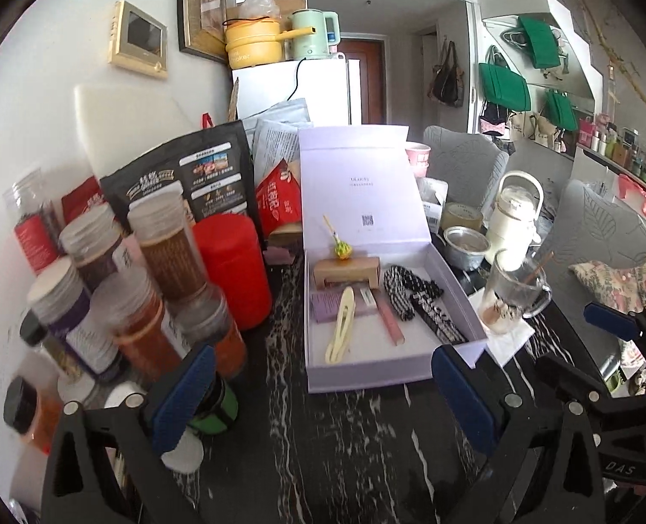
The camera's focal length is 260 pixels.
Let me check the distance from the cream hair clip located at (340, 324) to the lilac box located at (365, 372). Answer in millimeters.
85
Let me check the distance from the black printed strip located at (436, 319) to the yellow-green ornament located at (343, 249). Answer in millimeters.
176
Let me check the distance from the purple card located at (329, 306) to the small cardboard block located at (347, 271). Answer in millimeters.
59
